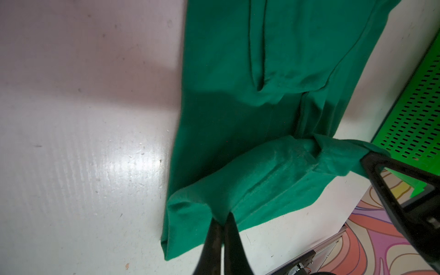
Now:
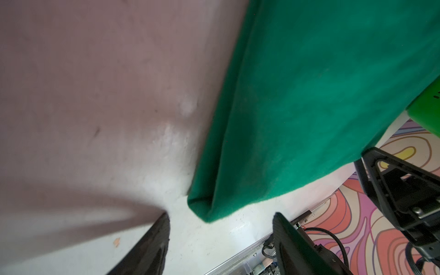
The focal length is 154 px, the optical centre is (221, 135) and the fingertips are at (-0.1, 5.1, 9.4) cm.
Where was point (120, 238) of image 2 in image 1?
[129, 263]
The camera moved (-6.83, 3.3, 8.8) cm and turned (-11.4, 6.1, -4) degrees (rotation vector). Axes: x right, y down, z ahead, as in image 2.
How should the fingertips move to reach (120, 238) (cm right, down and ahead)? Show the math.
Same point in image 1: (129, 263)
Lens distortion: small, but non-square pixels can throw off triangulation
Depth by eye ~ 8.7 cm
Right of the camera ~ -5.7 cm
Down from the camera ~ 5.5 cm
From the fingertips = (right, down, depth) - fingertips = (-5.7, 5.5, 8.7) - (-0.1, 5.1, 9.4) = (-5.6, 0.4, -0.7) cm
Would closing now pinch that exact spot? no
